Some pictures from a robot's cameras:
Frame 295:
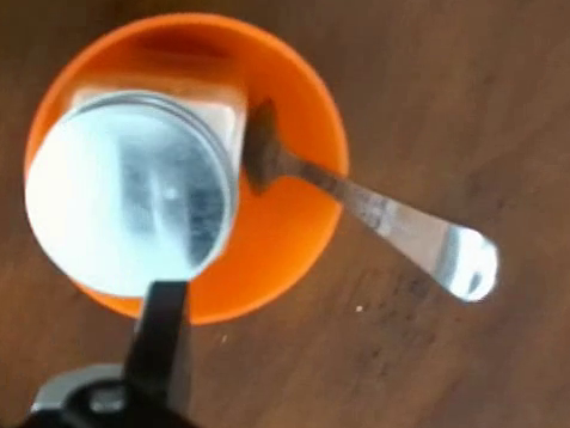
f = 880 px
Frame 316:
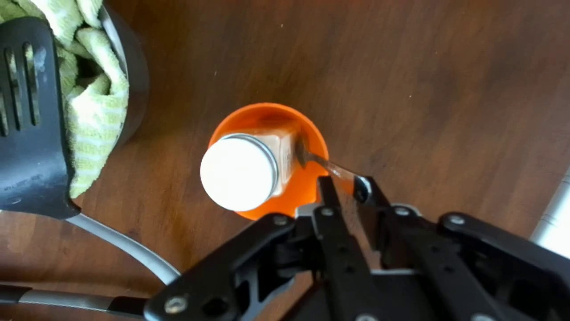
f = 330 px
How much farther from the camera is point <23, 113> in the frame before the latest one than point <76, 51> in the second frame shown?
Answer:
8.5 centimeters
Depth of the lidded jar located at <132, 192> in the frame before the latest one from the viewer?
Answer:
19.5 centimeters
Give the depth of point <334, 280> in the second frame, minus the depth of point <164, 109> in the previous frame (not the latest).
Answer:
-10.9 centimeters
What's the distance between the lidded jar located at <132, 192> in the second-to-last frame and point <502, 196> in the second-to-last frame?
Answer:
16.9 centimeters
